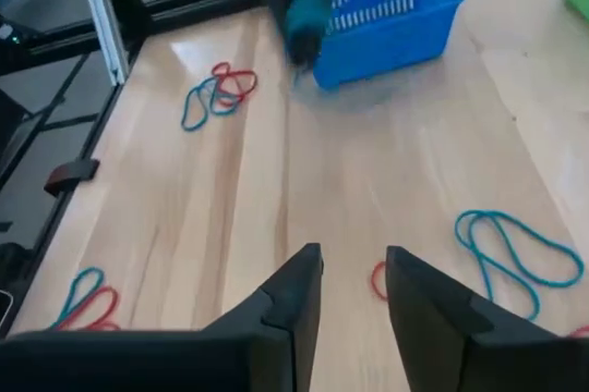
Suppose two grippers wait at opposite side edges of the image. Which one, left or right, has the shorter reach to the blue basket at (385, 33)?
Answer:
Right.
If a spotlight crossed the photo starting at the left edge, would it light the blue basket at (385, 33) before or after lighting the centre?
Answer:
After.
